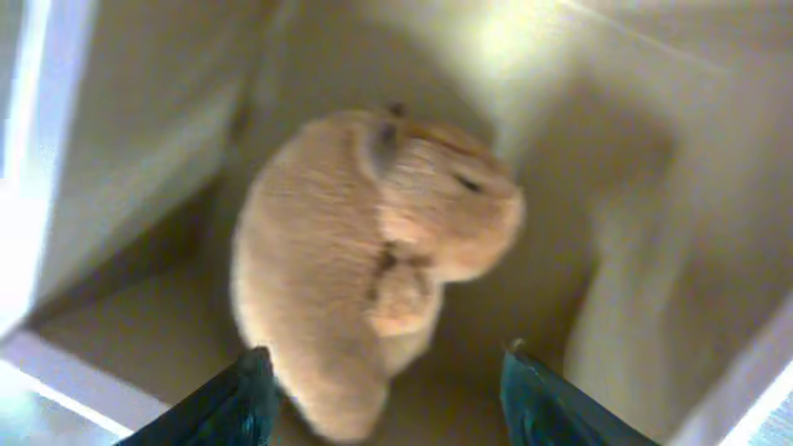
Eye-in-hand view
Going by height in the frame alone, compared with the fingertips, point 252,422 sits lower.
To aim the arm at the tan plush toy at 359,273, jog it 0.010 meters left and 0.003 meters up.
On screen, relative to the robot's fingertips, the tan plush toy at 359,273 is higher.
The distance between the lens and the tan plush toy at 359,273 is 0.127 meters.
